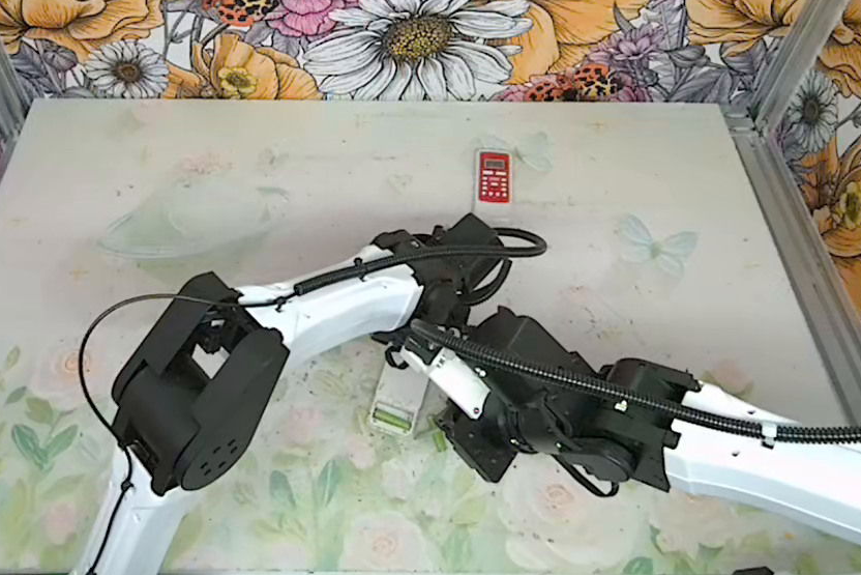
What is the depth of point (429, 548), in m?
0.832
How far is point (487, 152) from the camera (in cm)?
117.7
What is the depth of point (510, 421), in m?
0.664
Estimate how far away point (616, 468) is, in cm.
55.6
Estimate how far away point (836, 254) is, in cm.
111.3
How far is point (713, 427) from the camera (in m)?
0.514
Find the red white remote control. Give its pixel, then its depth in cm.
(493, 166), 115.3 cm
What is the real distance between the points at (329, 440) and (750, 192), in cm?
71.3
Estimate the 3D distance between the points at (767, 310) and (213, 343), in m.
0.774
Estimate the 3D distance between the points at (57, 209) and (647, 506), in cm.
85.1
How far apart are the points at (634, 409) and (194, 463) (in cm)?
30.9
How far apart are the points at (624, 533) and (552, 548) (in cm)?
8.0
